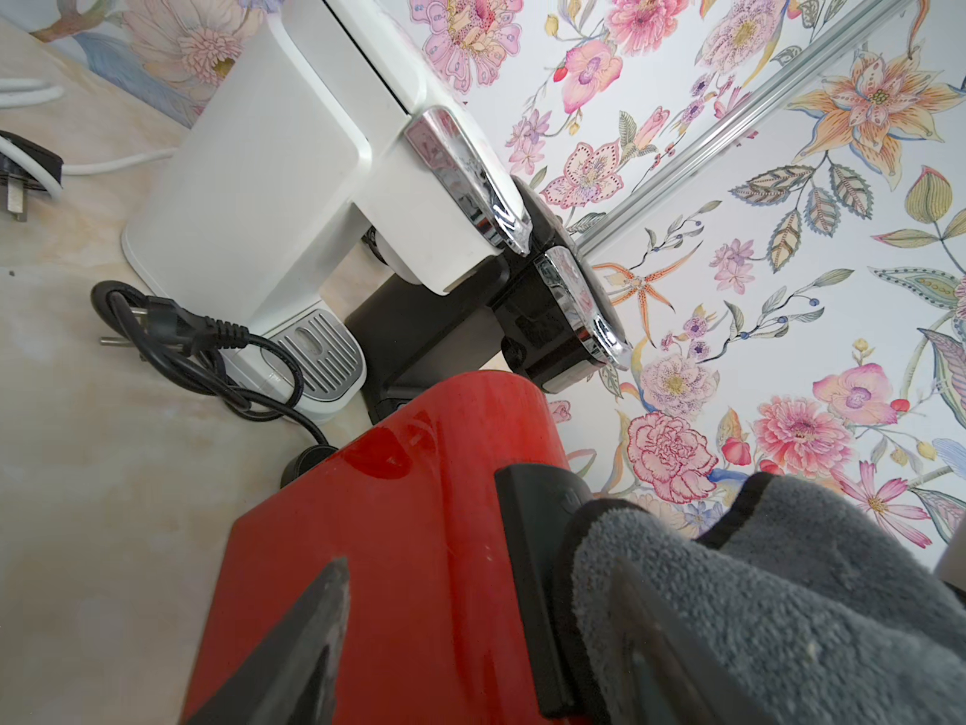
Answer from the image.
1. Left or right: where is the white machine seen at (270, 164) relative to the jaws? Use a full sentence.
The white machine seen at (270, 164) lies to the gripper's left.
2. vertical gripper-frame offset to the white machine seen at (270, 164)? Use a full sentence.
In the tool frame, the up-or-down offset from the tool line to the white machine seen at (270, 164) is 73mm up.
